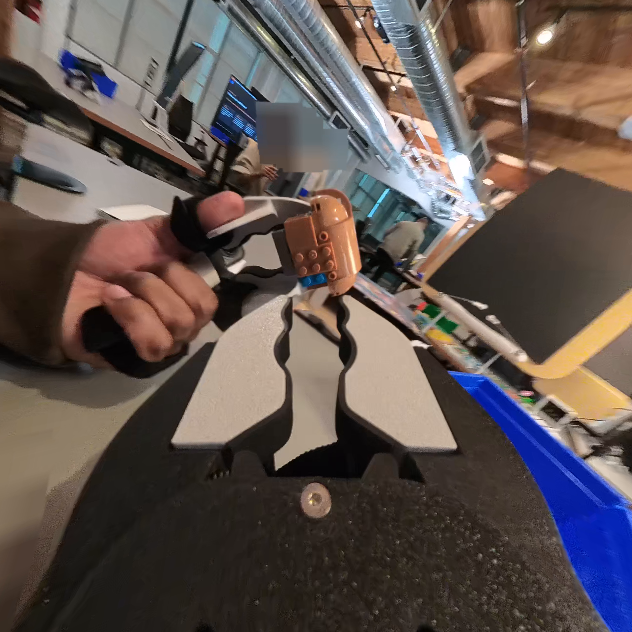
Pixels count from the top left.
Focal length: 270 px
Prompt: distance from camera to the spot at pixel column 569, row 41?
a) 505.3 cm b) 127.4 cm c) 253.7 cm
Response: c) 253.7 cm

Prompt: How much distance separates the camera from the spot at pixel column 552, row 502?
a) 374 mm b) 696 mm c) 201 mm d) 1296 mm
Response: a) 374 mm

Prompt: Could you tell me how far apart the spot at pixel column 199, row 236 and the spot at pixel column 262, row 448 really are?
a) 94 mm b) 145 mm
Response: b) 145 mm

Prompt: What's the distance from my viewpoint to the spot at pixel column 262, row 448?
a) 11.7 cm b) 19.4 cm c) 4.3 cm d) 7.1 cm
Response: d) 7.1 cm

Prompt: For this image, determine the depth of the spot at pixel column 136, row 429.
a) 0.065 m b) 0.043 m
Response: a) 0.065 m

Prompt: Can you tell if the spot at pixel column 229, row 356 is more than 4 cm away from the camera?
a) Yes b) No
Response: a) Yes

